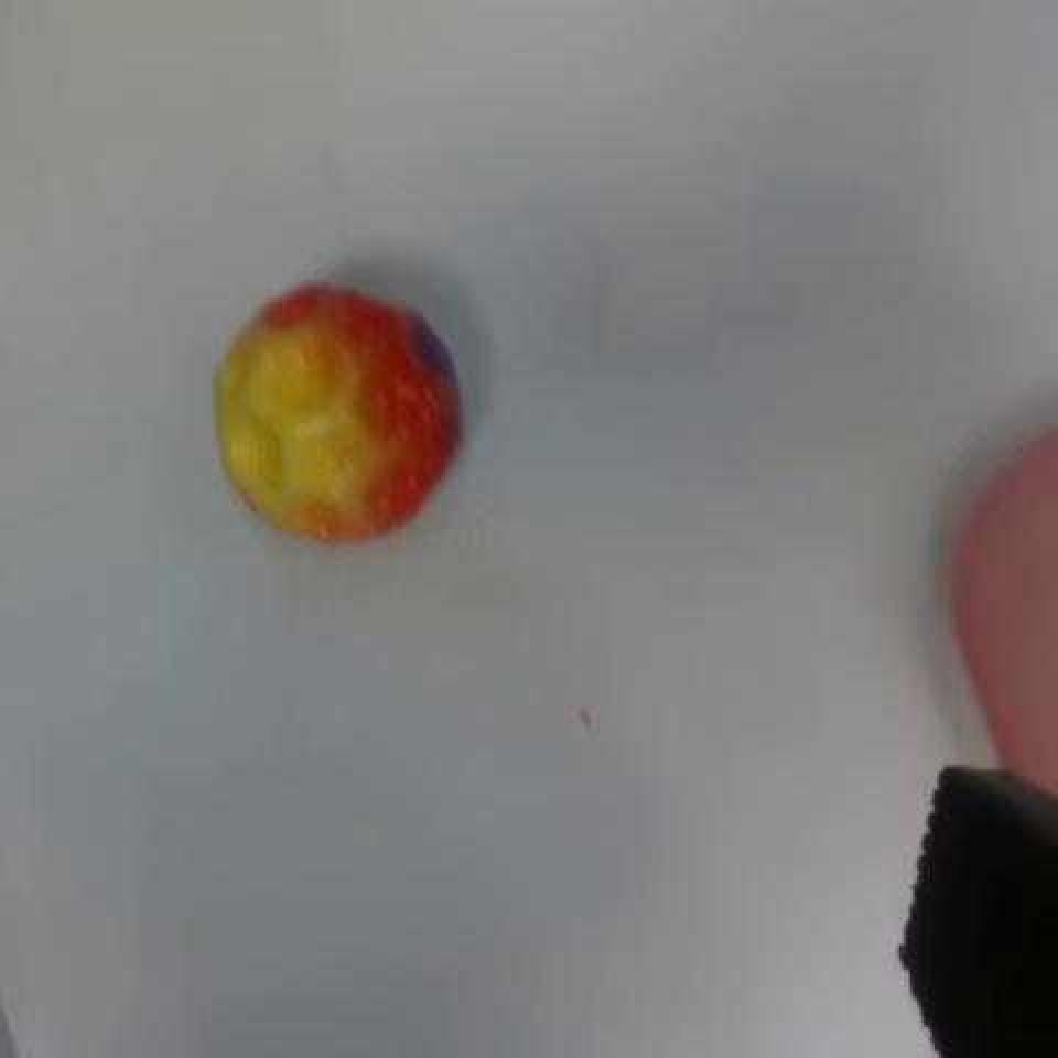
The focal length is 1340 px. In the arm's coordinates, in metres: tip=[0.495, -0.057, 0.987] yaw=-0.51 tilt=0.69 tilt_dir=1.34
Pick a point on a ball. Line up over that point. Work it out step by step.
Ball: pixel (336, 386)
Going straight down, the gripper lands at: (544, 886)
Gap right in the image: about -0.042 m
Gap up in the image: about 0.118 m
Image right, in the arm's axes = (cos(yaw), sin(yaw)) = (cos(-0.51), sin(-0.51)) = (0.873, -0.488)
Image up, in the arm's axes = (-sin(yaw), cos(yaw)) = (0.488, 0.873)
Move = gap right * image right + gap up * image up = -0.042 * (0.873, -0.488) + 0.118 * (0.488, 0.873) = (0.021, 0.124) m
New position = tip + move = (0.495, -0.057) + (0.021, 0.124) = (0.516, 0.067) m
Length of the move = sqrt(0.021^2 + 0.124^2) = 0.126 m
Lined up before the move (within 0.02 m)? 0.126 >= 0.02, so no
